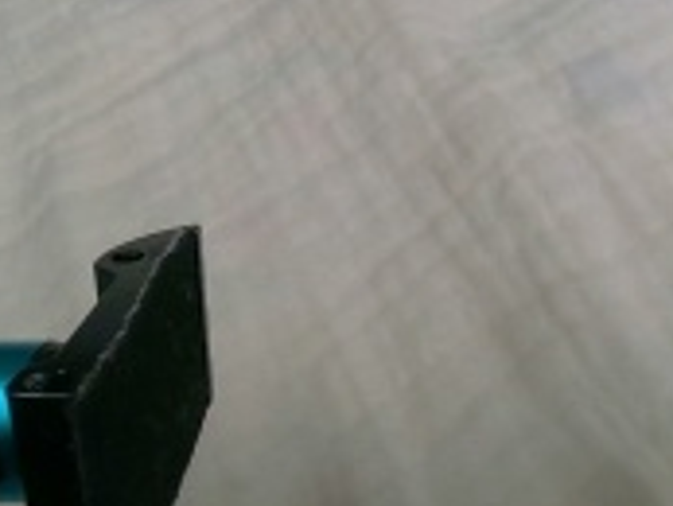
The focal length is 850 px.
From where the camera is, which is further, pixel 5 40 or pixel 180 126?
pixel 5 40

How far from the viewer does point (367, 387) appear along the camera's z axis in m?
0.14

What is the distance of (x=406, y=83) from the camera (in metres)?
0.17

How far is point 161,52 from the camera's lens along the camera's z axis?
0.19 metres

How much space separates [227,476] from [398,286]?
0.139ft

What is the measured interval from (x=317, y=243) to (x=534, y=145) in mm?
45

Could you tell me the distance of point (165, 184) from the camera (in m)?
0.17

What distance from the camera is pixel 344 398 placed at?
0.14 m

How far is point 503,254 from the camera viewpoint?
5.74 inches

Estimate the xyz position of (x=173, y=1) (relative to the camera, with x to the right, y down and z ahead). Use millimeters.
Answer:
(-38, -59, 198)

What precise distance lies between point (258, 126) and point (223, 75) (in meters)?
0.02

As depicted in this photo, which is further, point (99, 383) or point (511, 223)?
point (511, 223)

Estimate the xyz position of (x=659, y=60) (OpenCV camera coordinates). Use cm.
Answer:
(6.5, -3.9, 16.7)

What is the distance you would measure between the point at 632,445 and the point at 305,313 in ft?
0.19

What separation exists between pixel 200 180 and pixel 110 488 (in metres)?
0.10

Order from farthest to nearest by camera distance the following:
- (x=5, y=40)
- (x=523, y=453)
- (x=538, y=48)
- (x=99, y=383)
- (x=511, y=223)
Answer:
(x=5, y=40), (x=538, y=48), (x=511, y=223), (x=523, y=453), (x=99, y=383)

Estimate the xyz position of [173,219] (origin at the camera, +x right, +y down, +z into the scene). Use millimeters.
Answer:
(-31, -6, 161)

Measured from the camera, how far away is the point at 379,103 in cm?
17.1

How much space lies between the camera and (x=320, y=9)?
18.9 cm

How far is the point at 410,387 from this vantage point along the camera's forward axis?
135 millimetres

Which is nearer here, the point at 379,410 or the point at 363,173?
the point at 379,410

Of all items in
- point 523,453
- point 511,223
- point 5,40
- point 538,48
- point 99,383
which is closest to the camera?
point 99,383
